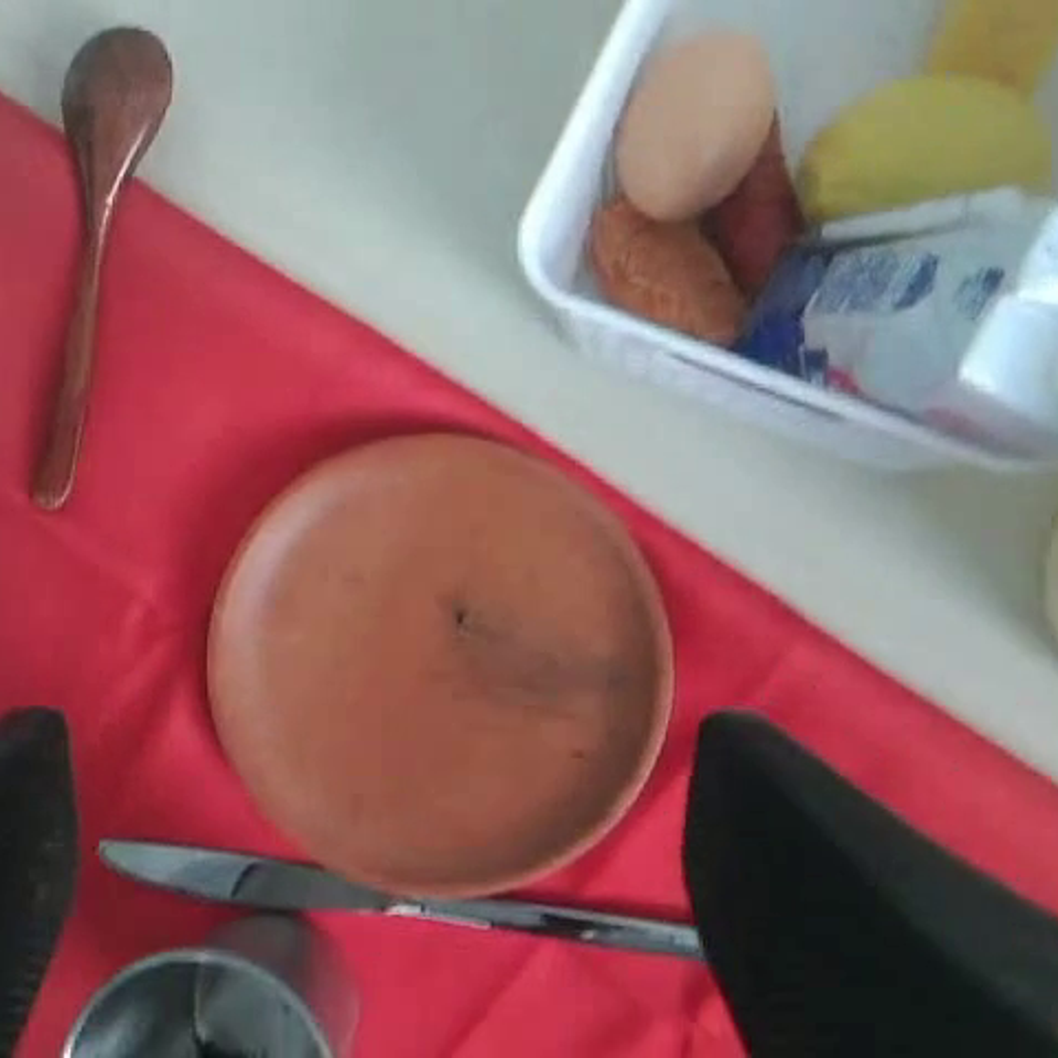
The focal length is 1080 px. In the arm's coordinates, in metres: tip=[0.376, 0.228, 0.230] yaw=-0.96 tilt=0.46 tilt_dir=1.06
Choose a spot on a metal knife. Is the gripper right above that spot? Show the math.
Metal knife: pixel (265, 882)
Where the gripper would land: (521, 633)
Gap right in the picture ≈ -0.084 m
Gap up in the picture ≈ -0.085 m
Picture right, in the arm's axes = (cos(yaw), sin(yaw)) = (cos(-0.96), sin(-0.96)) = (0.574, -0.819)
Picture up, in the arm's axes = (-sin(yaw), cos(yaw)) = (0.819, 0.574)
Move = gap right · picture right + gap up · picture up = -0.084 · (0.574, -0.819) + (-0.085) · (0.819, 0.574) = (-0.118, 0.020) m
New position = tip + move = (0.376, 0.228) + (-0.118, 0.020) = (0.258, 0.248) m
Distance to move = √((-0.118)² + 0.020²) = 0.120 m
Lined up (within 0.02 m)? 0.120 ≥ 0.02, so no
